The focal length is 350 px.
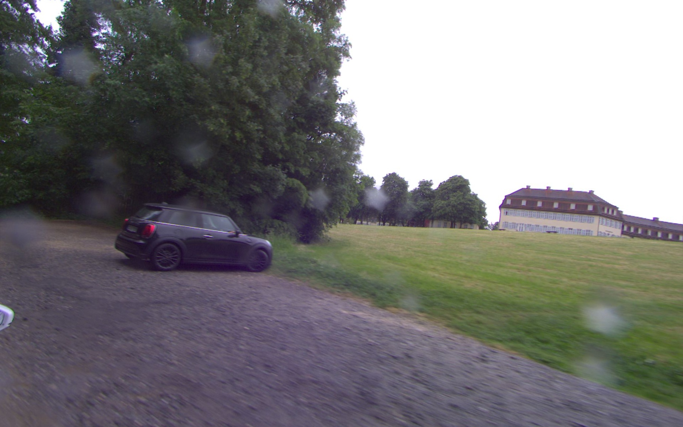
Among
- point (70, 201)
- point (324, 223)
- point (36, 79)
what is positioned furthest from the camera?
point (324, 223)

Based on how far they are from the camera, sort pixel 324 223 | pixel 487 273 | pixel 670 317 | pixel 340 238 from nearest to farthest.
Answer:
1. pixel 670 317
2. pixel 487 273
3. pixel 324 223
4. pixel 340 238

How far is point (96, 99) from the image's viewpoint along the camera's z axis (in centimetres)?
1398

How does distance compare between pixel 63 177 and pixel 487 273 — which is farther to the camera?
pixel 63 177

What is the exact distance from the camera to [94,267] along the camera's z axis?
7.27 m

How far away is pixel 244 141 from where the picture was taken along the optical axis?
1375 cm

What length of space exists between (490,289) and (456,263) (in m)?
5.21

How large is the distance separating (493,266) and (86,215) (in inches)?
752

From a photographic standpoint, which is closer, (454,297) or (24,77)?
(454,297)

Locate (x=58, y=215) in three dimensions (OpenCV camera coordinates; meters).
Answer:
(-12.71, -0.33, 15.66)

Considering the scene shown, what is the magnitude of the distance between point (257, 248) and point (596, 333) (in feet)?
25.5

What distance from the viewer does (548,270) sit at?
1602 cm

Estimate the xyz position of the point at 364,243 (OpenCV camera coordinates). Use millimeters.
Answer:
(1447, 1368, 24362)

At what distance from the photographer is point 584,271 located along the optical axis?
16025 millimetres

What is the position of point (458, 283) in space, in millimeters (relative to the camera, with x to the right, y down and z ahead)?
(3523, 1768, 10680)

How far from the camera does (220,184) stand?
47.5 ft

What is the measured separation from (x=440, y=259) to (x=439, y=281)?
5966 millimetres

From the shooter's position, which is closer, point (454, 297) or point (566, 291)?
point (454, 297)

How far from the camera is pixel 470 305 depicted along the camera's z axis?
25.8 ft

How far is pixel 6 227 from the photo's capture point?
11387mm

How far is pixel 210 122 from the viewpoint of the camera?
1279cm

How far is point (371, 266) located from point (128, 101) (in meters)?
10.4

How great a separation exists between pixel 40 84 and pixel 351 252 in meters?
15.3
